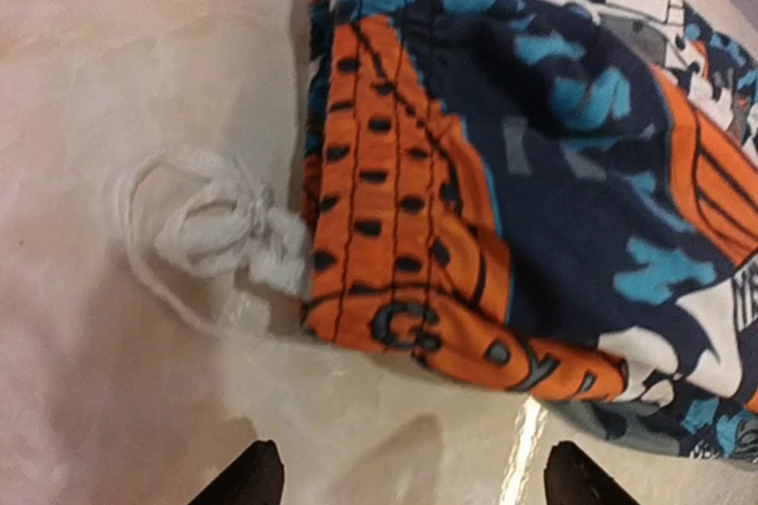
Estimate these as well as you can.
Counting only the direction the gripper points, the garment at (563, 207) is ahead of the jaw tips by 3.5 cm.
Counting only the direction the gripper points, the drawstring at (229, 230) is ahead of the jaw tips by 4.9 cm.
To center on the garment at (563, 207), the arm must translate right.
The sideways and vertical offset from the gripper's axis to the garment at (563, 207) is 3.7 cm right and 5.1 cm up.
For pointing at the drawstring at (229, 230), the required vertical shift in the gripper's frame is up.
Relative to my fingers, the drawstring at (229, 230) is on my left.
